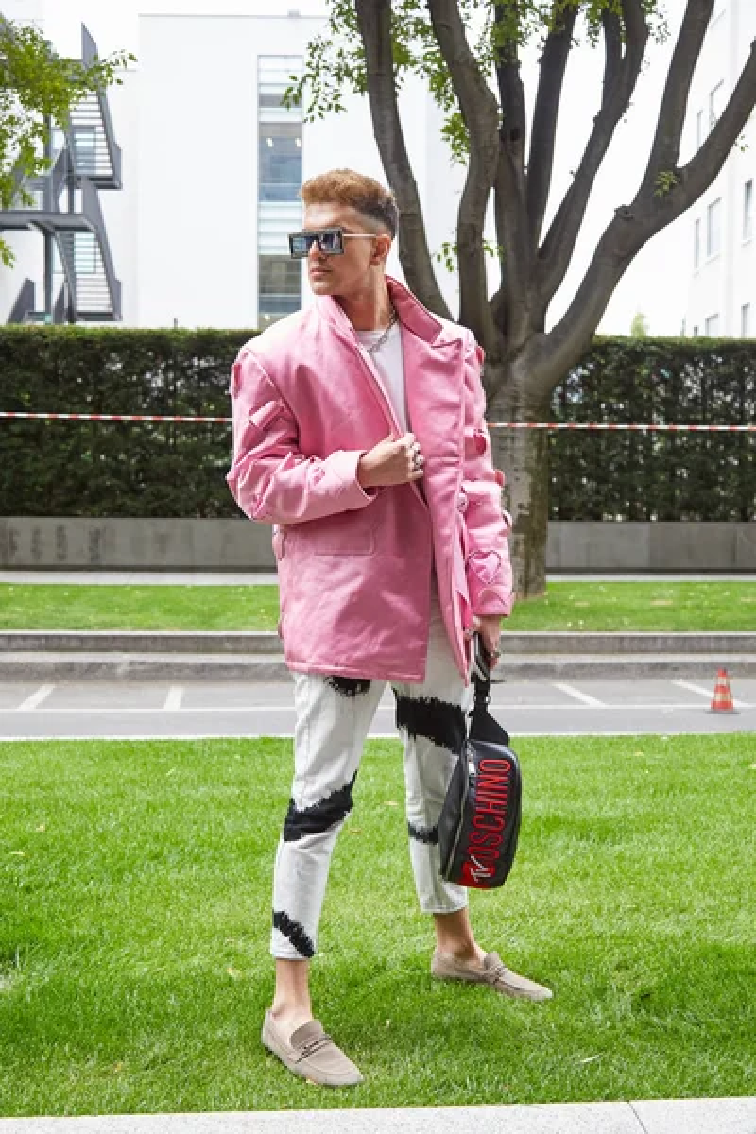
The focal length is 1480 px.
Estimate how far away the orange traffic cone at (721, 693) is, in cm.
928.9
